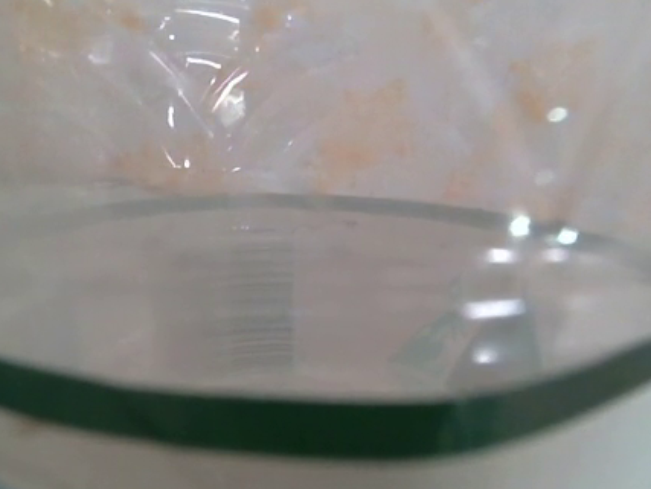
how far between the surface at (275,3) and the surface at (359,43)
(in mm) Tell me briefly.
As the crow flies, the surface at (275,3) to the surface at (359,43) is 40 millimetres.
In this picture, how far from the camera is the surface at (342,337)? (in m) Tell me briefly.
From where the picture was taken, the surface at (342,337) is about 0.170 metres away.
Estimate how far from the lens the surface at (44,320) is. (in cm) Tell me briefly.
Along the camera's viewing axis, the surface at (44,320) is 15.3 centimetres out.
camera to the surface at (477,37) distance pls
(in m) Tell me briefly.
The range from the camera to the surface at (477,37) is 0.268 metres.
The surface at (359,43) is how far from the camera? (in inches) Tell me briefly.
The range from the camera to the surface at (359,43) is 10.0 inches.
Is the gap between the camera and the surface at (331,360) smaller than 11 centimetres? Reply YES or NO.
NO
